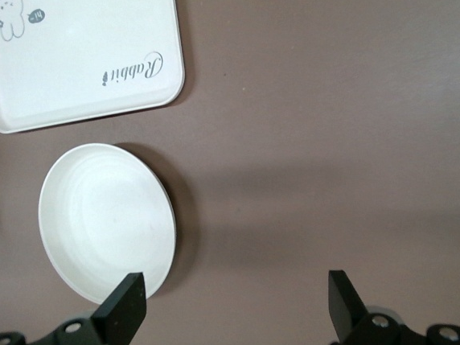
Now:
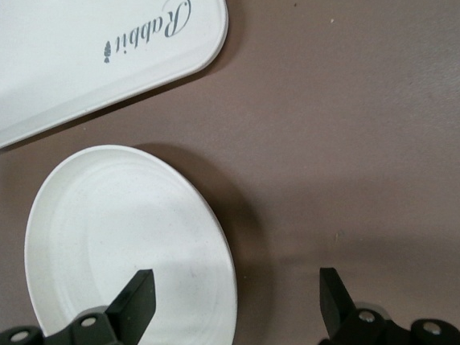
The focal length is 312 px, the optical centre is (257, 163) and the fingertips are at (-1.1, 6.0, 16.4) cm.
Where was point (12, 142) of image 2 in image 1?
[28, 129]
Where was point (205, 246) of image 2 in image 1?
[160, 211]
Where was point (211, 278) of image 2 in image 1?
[162, 231]
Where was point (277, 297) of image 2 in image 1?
[201, 245]
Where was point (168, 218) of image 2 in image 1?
[138, 191]
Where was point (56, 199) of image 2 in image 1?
[62, 173]
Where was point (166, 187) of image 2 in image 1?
[138, 173]
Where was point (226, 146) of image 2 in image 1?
[178, 151]
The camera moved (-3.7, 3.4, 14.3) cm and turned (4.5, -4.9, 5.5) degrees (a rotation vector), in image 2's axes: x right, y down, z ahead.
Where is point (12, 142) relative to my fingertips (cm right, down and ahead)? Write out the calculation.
Same point in image 1: (28, 129)
Lens distortion: small
Corrected for the turn = (28, 129) rotated by (-4.5, 4.9, -5.5) degrees = (66, 174)
Disparity in x = 66 - 12 = 54 px
Pixels from centre = 66 - 257 = -191 px
Depth = (focal length · move right - pixels from centre · move ahead) / disparity = (312 · (-3.7) - (-191) · 14.3) / 54 = (-1154.4 - (-2731.3)) / 54 = 1576.9 / 54 = 29.2 cm
Right of the camera ≈ -23.2 cm
Down from the camera ≈ -2.0 cm
Offset = (right, down, depth) - fingertips = (-23.2, -2.0, 29.2) - (-1.1, 6.0, 16.4) = (-22.1, -8.0, 12.8) cm
Between the fingers? no
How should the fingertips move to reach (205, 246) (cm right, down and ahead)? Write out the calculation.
Same point in image 1: (160, 211)
Lens distortion: small, but the point shifts too little to triangulate reliably
Depth by eye ≈ 22.1 cm
Right of the camera = (x - centre x) · depth / focal length = (205 - 257) · 22.1 / 312 = -3.7 cm
Down from the camera = (y - centre y) · depth / focal length = (246 - 163) · 22.1 / 312 = 5.9 cm
Offset = (right, down, depth) - fingertips = (-3.7, 5.9, 22.1) - (-1.1, 6.0, 16.4) = (-2.6, -0.1, 5.7) cm
Between the fingers? no
